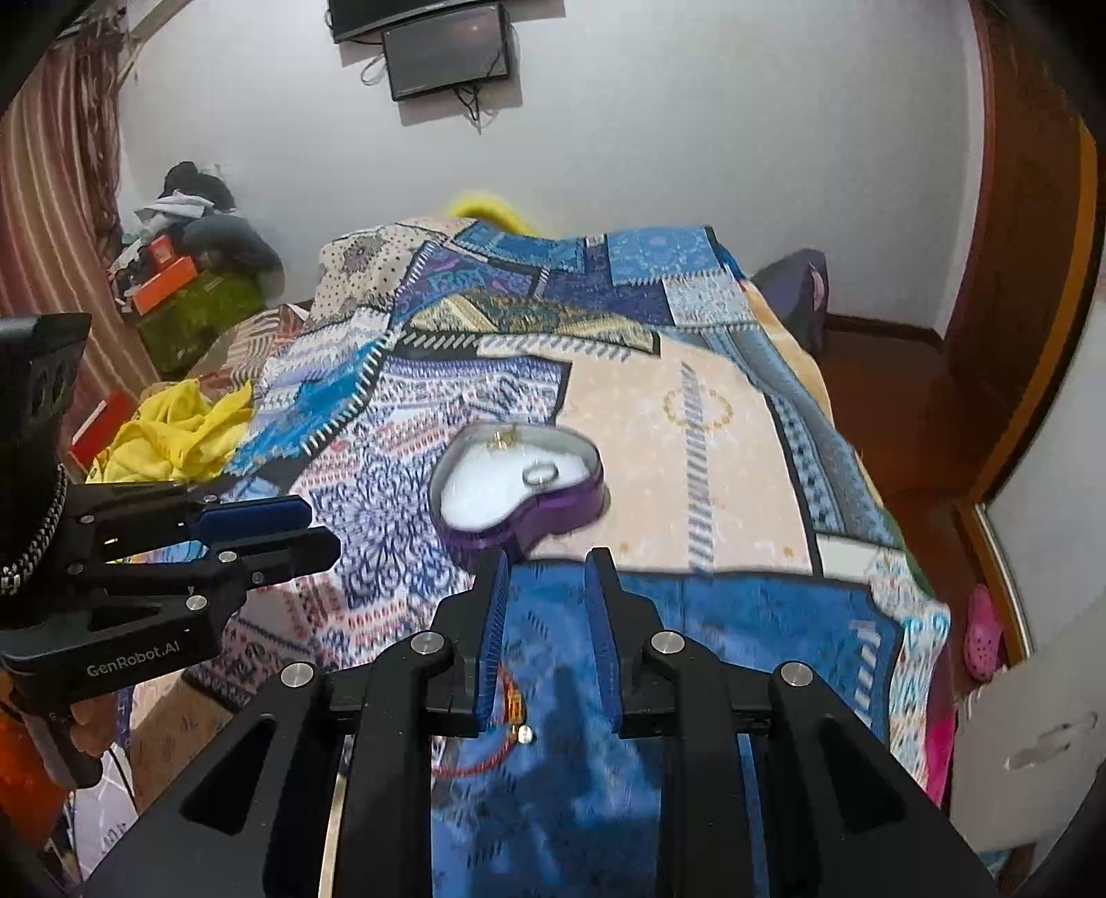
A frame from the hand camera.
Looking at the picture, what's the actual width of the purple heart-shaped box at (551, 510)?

9.5 centimeters

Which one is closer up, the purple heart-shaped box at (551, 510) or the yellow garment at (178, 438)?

The purple heart-shaped box

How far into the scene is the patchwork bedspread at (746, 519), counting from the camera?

22.0 centimeters

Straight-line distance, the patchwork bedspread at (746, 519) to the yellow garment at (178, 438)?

73.6 centimeters

